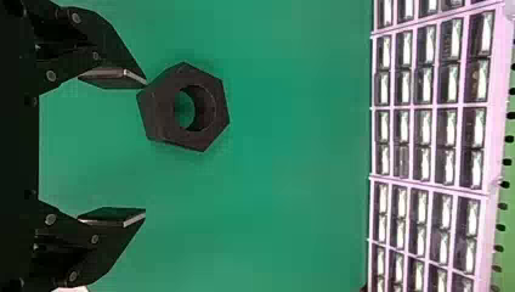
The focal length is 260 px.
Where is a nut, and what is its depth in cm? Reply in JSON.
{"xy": [215, 113], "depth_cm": 29.7}
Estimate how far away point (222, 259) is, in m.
0.384
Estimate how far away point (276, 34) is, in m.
0.418
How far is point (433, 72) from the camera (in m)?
0.510
